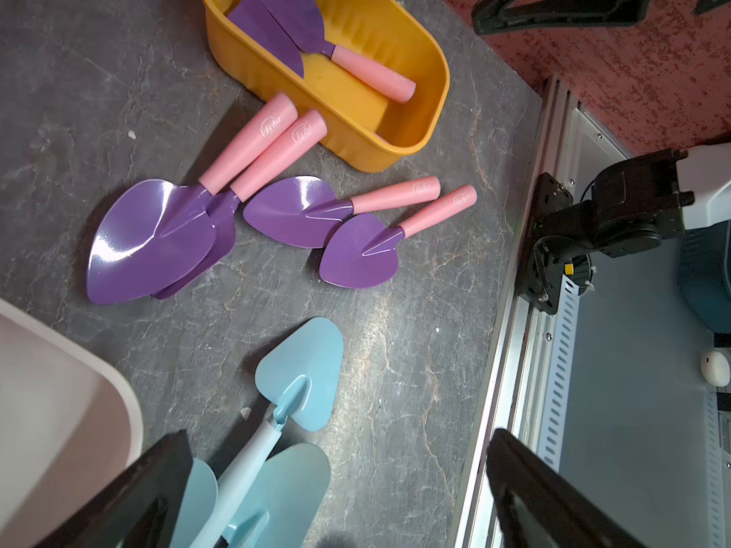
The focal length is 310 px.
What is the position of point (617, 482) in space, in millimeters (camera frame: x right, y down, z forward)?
(329, 259, 445)

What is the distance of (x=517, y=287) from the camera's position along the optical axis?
433 millimetres

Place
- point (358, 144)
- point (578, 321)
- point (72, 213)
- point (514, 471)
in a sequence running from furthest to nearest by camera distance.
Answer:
1. point (578, 321)
2. point (358, 144)
3. point (72, 213)
4. point (514, 471)

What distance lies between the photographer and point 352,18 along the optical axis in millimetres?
352

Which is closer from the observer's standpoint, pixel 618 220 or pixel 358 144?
pixel 358 144

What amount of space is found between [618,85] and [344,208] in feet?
1.883

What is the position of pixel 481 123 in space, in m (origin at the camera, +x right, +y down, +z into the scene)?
(0.166, -0.206, 0.469)

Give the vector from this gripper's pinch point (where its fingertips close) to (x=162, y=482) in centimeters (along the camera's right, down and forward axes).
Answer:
(-4.4, 0.2, -1.8)

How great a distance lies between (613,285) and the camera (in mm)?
536

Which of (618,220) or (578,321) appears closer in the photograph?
(618,220)

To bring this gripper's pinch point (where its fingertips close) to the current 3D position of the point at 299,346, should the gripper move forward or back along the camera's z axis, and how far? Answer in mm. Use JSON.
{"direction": "forward", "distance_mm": 170}

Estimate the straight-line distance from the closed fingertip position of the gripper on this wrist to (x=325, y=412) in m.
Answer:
0.175

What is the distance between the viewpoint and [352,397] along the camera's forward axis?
0.295 meters

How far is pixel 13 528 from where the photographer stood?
17.1 centimetres

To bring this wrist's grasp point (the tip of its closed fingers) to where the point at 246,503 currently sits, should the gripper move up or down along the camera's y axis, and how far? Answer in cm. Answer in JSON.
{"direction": "down", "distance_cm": 11.7}

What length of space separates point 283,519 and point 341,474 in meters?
0.059

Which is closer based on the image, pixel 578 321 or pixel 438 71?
pixel 438 71

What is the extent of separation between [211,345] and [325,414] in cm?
10.9

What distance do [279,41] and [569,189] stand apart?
48.5 centimetres

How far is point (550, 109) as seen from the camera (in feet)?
1.845

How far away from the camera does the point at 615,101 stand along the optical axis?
23.55 inches

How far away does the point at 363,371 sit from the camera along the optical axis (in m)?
0.306

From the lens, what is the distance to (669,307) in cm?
60.4

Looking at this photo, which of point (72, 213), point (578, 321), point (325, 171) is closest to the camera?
point (72, 213)

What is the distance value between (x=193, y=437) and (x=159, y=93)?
0.918 ft

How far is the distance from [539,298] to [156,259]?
0.446 m

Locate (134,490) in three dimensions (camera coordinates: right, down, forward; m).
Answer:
(-0.054, 0.047, 0.067)
